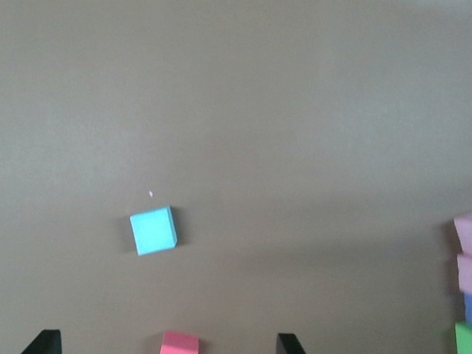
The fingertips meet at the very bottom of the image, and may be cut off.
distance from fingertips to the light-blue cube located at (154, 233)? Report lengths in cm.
40.7
